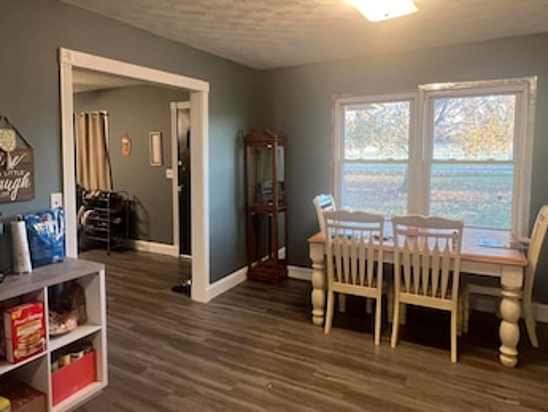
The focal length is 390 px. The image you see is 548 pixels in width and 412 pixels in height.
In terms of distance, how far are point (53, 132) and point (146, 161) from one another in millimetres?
3125

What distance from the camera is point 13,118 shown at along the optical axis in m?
2.05

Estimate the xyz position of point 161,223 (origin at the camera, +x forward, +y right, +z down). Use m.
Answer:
(5.41, -1.63, 0.23)

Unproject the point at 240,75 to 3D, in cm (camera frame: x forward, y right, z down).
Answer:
(411, -39, -141)

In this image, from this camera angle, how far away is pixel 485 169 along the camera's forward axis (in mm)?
3651

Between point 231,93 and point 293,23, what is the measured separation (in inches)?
51.5

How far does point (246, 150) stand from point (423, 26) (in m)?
2.09

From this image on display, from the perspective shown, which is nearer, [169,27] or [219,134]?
[169,27]

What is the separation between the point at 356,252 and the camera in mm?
3043

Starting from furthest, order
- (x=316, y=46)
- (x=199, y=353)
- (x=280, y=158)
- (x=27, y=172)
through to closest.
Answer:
(x=280, y=158) → (x=316, y=46) → (x=199, y=353) → (x=27, y=172)

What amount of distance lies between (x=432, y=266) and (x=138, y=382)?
208cm

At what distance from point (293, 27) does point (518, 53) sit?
6.35ft

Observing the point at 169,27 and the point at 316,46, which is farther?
the point at 316,46

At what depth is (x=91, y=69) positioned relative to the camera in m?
2.45

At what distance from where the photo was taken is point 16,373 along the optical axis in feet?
6.90

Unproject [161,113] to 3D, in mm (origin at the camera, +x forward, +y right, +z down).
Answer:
(5123, -1562, -1259)

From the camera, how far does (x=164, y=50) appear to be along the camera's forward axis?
3.05 metres

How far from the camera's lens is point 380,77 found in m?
3.92

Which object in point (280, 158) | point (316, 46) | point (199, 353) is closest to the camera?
point (199, 353)

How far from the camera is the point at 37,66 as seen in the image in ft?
7.02

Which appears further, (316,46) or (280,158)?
(280,158)

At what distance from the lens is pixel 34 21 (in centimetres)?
209

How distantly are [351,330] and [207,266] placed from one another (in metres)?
1.40
